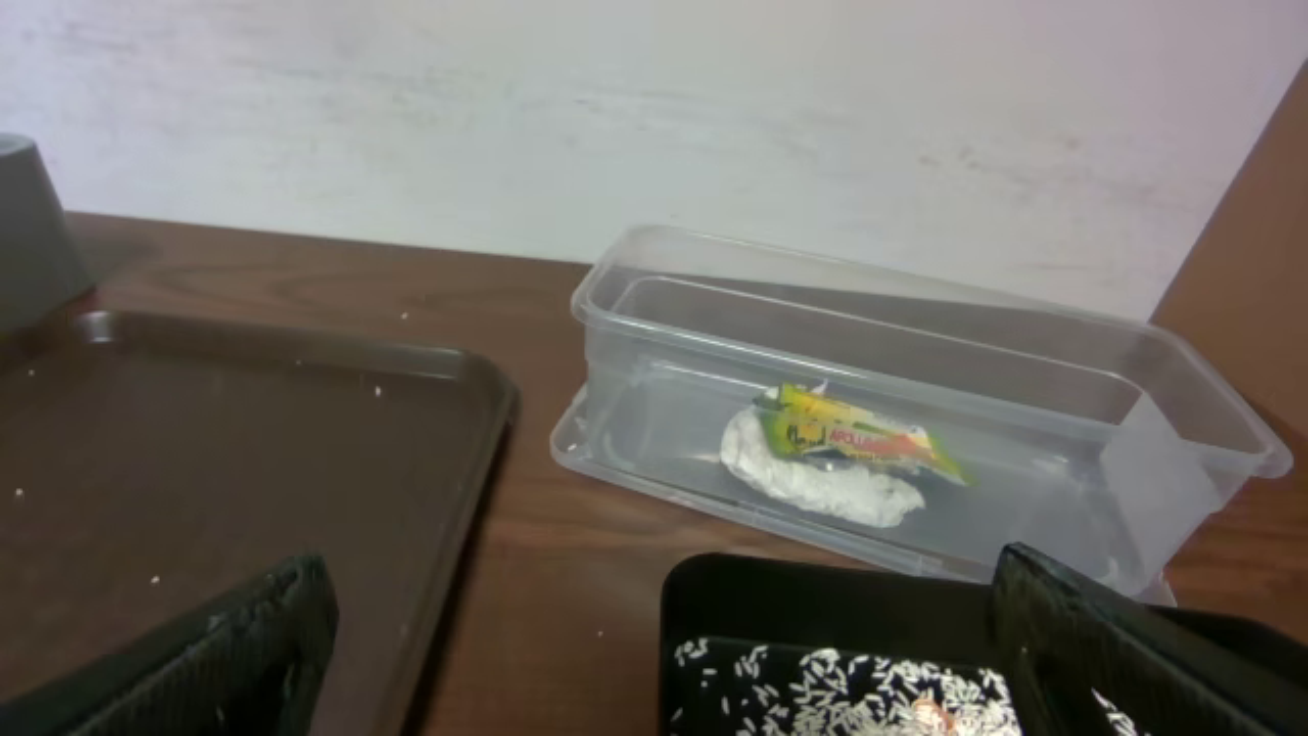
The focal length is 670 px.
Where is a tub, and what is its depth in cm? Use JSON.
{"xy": [655, 358], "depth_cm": 32.7}
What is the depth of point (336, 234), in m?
0.60
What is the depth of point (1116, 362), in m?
0.38
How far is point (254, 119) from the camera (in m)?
0.55
